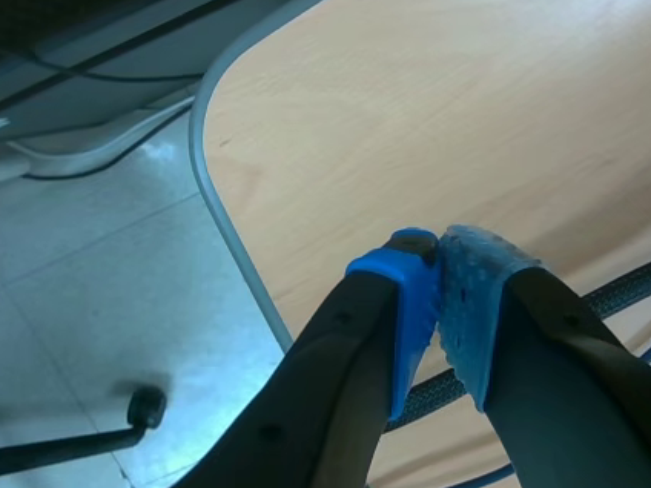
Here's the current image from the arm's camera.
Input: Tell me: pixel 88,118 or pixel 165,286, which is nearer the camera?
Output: Pixel 88,118.
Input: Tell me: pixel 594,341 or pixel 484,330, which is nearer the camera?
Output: Pixel 594,341.
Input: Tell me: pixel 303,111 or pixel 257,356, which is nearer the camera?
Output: Pixel 303,111.
